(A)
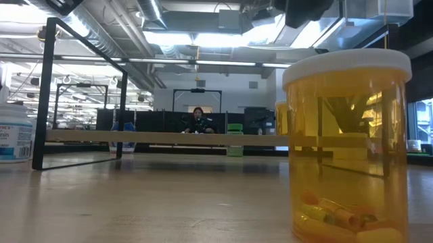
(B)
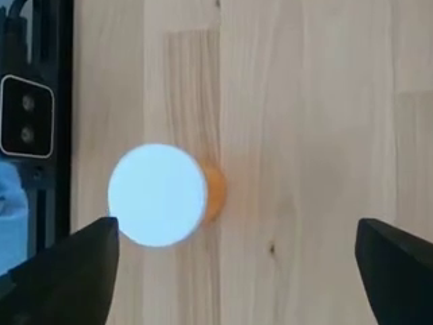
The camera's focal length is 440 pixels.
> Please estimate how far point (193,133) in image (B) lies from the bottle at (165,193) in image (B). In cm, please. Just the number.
7.5
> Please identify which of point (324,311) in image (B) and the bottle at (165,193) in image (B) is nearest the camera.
bottle at (165,193) in image (B)
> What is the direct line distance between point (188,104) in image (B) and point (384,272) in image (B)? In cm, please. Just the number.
18.4
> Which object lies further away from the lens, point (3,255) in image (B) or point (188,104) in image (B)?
point (3,255) in image (B)
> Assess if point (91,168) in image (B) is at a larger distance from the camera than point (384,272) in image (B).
Yes.
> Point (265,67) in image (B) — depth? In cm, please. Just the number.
25.2
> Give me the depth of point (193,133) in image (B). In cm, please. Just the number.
26.1
